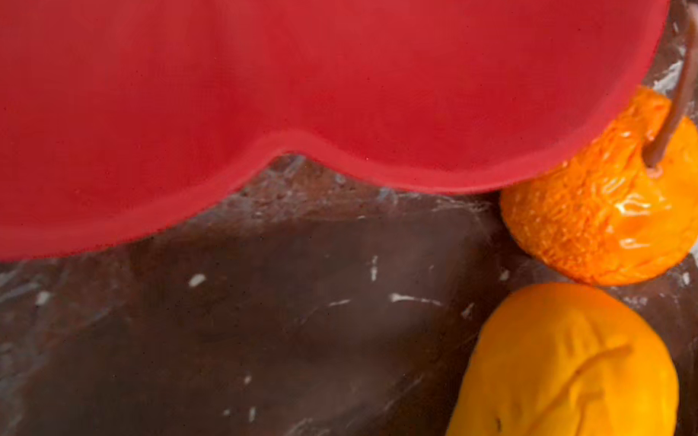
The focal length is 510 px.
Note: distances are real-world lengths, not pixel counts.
Give an estimate of the distance between the point at column 670, row 74 and the point at column 630, row 205. A rough figure will do. Tell me briefly.
Straight line: 7 cm.
Range to the point at column 6, row 139? A rough figure will do. Answer in a sentence.
It's about 8 cm away.
what depth is the point at column 289, row 380 at
A rough figure will do. Answer in a sentence.
That's 12 cm.
